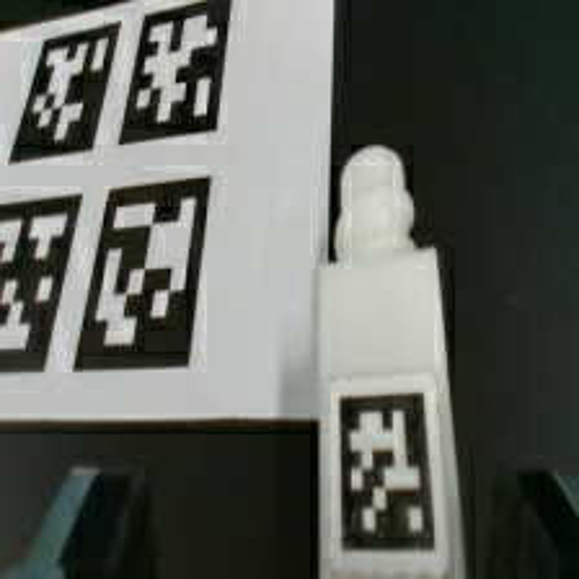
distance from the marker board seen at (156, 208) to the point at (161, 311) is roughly 3cm
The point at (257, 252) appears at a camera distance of 15cm.
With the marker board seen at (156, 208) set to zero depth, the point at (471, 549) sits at -5cm.
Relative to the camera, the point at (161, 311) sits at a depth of 15cm.
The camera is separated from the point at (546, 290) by 12cm.
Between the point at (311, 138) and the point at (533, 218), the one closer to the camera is the point at (533, 218).
